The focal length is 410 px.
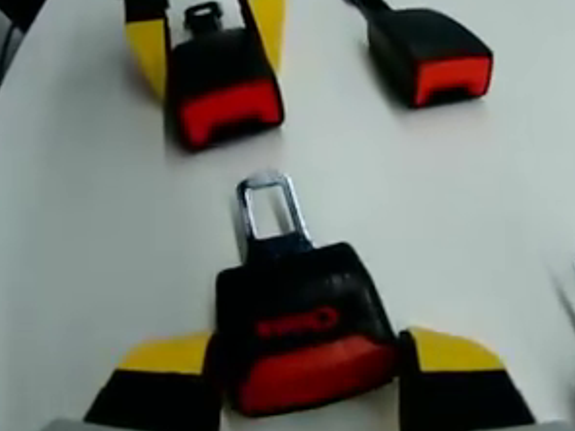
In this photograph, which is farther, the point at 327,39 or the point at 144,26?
the point at 327,39

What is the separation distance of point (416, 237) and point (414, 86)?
0.076m

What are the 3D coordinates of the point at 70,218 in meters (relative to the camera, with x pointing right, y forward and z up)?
(-0.099, 0.170, -0.004)

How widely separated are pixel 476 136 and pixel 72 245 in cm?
19.3

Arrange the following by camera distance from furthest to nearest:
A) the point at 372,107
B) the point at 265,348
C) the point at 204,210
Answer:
1. the point at 372,107
2. the point at 204,210
3. the point at 265,348

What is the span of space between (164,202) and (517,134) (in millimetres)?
172

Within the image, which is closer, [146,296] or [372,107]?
[146,296]

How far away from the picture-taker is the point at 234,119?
7.08 inches

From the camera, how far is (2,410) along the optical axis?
0.380 ft

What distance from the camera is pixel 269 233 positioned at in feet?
0.521

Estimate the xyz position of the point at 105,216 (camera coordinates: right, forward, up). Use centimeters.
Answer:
(-8.0, 16.9, -0.2)

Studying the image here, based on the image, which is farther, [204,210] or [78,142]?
[78,142]

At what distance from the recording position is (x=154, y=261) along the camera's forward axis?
15.4 cm

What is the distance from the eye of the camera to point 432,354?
0.302 ft

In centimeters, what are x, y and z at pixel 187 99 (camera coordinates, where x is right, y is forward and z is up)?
(-4.4, 17.0, 5.0)

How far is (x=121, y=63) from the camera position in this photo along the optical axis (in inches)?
9.68

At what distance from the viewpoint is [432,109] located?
194mm

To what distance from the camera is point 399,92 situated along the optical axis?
0.199 meters

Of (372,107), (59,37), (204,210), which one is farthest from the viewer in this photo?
(59,37)

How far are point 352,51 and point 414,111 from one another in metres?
0.065

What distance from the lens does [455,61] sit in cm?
17.2

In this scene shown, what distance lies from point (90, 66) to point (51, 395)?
0.217 m

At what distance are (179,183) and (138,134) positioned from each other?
0.045m
